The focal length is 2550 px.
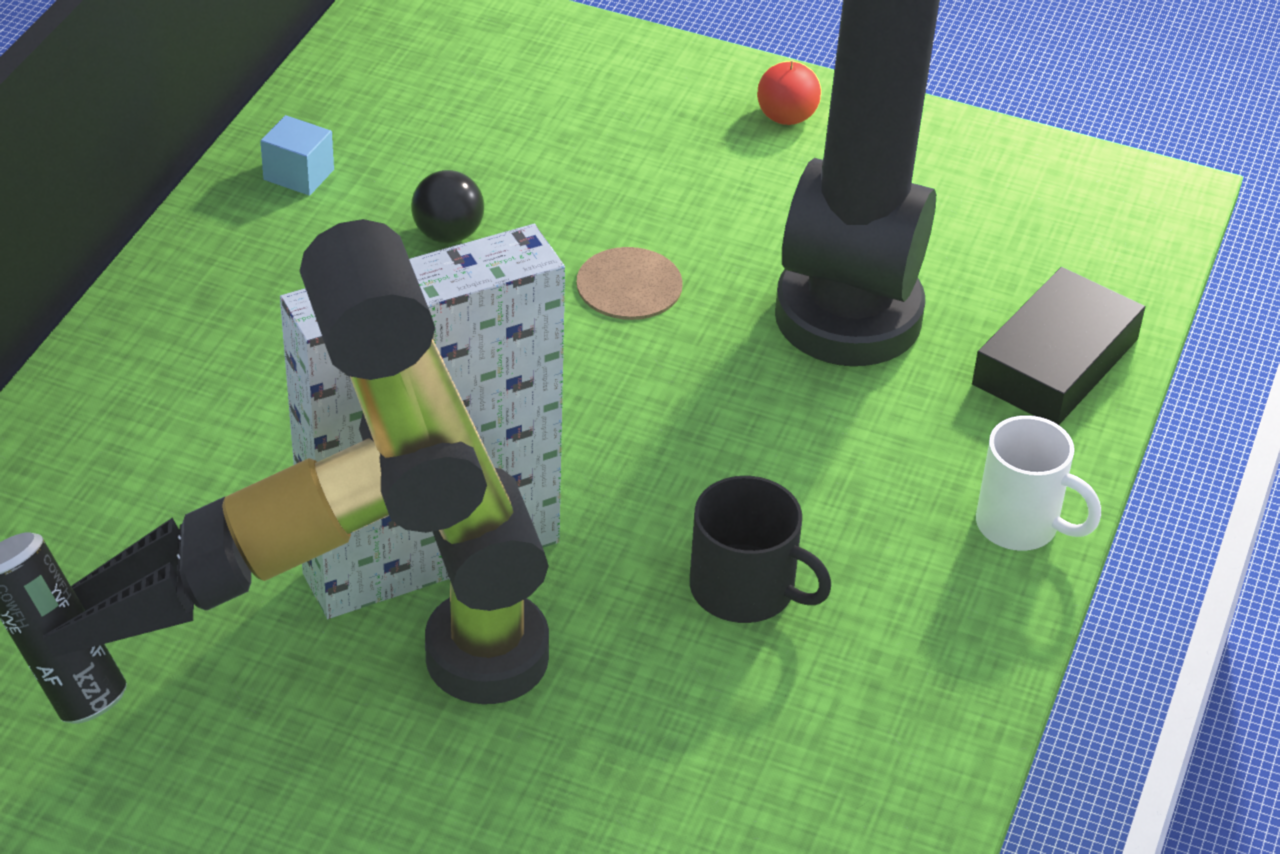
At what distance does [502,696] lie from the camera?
1.934 m

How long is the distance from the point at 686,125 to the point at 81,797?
3.093 feet

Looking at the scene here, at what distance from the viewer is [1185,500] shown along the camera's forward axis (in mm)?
3018

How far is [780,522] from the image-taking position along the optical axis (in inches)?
79.96

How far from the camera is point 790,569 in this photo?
1.994 meters

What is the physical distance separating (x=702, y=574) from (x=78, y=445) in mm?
543

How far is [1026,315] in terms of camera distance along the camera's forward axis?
2.226m

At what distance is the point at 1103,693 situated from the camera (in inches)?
110.19

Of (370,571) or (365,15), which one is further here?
(365,15)

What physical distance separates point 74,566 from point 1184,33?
2194 mm

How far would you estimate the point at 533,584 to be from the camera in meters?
1.870

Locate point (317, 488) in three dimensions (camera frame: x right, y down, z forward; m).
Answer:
(-0.224, 0.043, 1.767)

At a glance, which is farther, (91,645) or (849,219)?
(849,219)

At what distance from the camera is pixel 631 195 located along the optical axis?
7.841 ft

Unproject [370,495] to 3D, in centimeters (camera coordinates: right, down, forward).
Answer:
(-18.7, 4.8, 177.1)

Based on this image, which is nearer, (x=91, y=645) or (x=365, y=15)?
(x=91, y=645)

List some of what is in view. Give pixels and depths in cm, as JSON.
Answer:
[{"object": "coaster", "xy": [629, 283], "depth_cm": 229.3}, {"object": "box", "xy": [1058, 346], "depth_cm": 219.8}]

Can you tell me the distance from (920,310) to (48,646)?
0.846 meters
